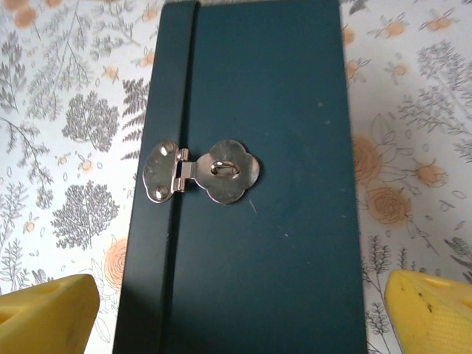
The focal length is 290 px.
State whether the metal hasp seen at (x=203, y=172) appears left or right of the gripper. Left.
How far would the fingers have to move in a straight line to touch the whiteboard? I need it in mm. Whiteboard not visible.
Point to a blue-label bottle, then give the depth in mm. Blue-label bottle not visible.
